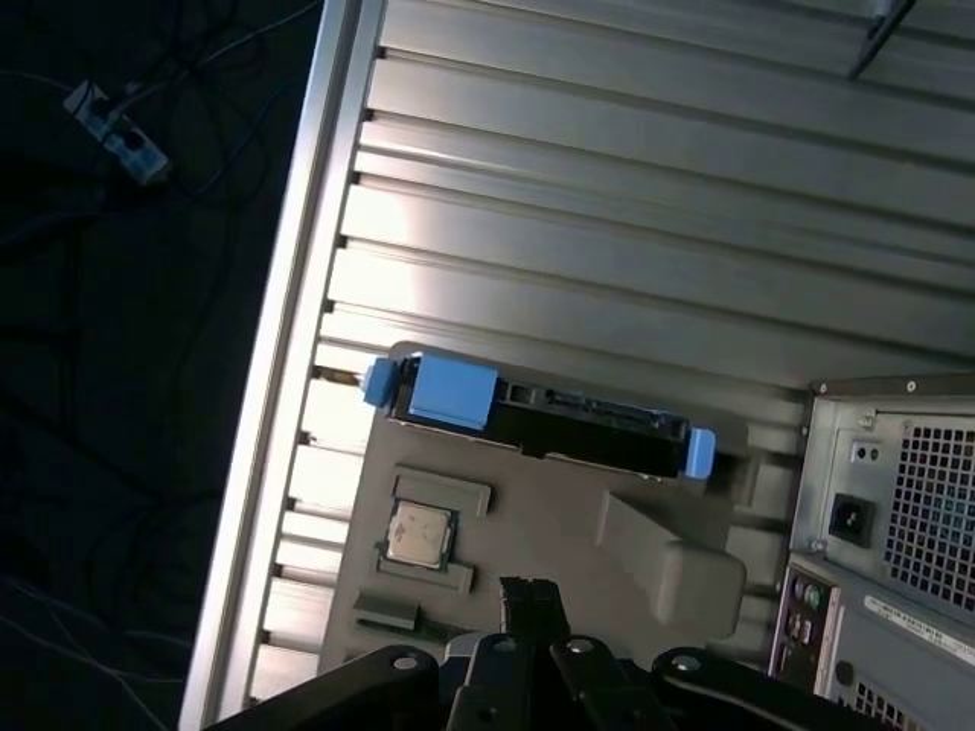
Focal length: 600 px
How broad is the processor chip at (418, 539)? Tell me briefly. The span of the processor chip at (418, 539) from edge to edge is 0.034 m.
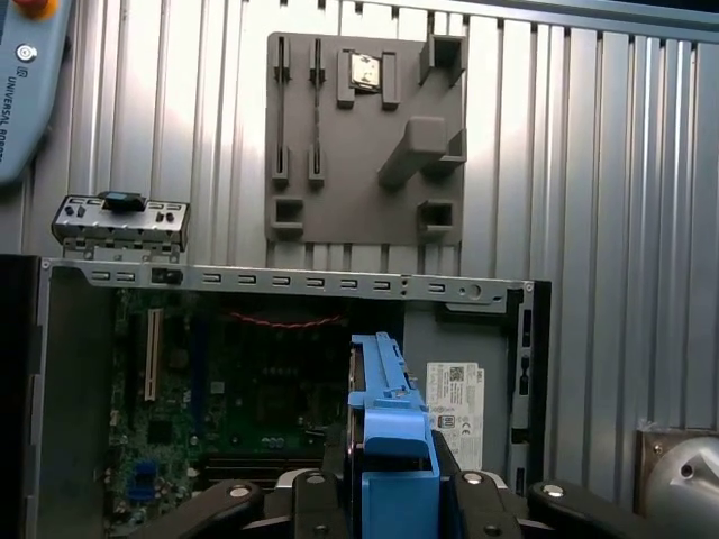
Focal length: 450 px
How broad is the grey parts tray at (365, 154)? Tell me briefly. The span of the grey parts tray at (365, 154) from edge to edge is 0.200 m.
